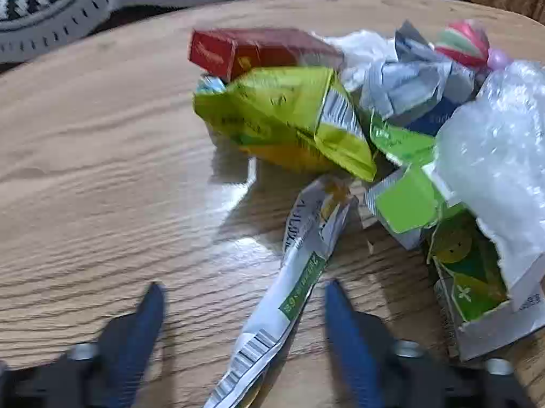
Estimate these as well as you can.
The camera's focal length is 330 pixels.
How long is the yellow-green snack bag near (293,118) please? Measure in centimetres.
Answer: about 6.9 centimetres
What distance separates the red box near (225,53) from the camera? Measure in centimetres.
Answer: about 16.6 centimetres
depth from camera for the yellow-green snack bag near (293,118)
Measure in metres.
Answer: about 0.126 metres
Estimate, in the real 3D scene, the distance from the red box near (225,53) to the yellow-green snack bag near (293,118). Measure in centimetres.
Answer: about 6.9 centimetres
